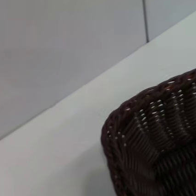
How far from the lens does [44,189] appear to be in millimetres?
415

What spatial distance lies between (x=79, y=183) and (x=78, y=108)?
0.411ft

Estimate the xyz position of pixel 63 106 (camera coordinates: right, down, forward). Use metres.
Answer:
(-0.058, 0.015, 0.482)

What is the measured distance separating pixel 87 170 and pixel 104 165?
2.6cm

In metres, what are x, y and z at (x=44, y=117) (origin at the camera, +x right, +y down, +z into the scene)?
(-0.090, 0.034, 0.478)

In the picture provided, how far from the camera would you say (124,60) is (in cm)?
50.6

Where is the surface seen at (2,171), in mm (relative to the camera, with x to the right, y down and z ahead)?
(-149, 115, 446)

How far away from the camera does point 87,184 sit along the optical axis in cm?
40.5

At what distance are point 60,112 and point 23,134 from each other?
6.8cm

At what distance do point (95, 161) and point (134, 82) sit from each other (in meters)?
0.149

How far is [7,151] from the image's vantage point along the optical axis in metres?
0.461

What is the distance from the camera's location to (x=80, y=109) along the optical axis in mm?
472

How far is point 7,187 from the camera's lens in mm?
431

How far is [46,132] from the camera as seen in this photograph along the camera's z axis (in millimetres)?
464

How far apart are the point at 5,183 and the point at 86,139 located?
0.139 meters

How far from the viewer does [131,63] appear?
0.500 m

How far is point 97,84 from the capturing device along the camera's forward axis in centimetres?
49.0

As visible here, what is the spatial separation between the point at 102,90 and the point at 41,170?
0.162 meters
